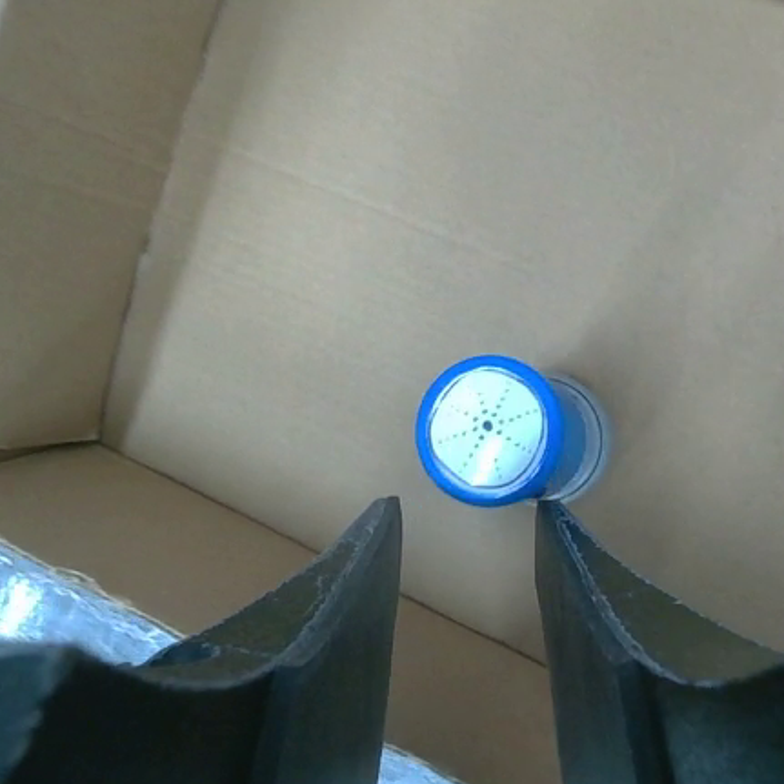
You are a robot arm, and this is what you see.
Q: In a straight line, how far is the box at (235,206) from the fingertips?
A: 118 mm
